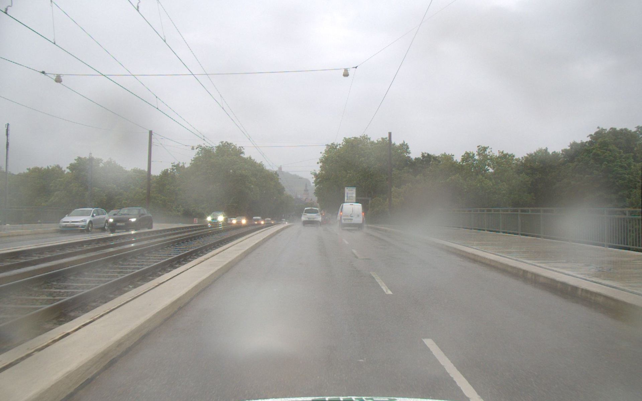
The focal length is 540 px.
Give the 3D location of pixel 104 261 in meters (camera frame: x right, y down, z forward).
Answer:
(-5.05, 1.38, 12.28)

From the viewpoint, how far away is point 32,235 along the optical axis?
3011cm

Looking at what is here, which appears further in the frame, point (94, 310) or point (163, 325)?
point (94, 310)

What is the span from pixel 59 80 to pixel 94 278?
19.4m

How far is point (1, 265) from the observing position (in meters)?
12.9

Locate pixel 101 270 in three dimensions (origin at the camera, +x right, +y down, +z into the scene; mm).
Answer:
(-4859, 1515, 11694)

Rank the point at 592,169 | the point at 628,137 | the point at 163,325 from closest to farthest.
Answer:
the point at 163,325
the point at 592,169
the point at 628,137

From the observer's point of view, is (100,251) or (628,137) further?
(628,137)

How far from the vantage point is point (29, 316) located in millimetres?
7132

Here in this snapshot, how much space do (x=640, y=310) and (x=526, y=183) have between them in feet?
243

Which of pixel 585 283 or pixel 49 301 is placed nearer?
pixel 49 301

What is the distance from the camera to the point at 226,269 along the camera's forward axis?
11.6 m

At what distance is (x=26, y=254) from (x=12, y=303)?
312 inches

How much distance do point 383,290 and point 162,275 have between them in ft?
14.7

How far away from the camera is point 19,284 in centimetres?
956

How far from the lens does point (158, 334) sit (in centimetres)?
628

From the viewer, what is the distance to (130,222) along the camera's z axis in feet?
108

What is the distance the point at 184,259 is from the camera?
13.8 metres

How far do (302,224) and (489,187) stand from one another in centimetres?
3728

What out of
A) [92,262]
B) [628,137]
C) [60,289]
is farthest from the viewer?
[628,137]

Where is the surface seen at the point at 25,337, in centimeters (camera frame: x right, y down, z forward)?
(-332, 147, 598)

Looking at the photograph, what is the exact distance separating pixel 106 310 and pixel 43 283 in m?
3.79

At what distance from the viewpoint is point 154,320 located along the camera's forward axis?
640 cm
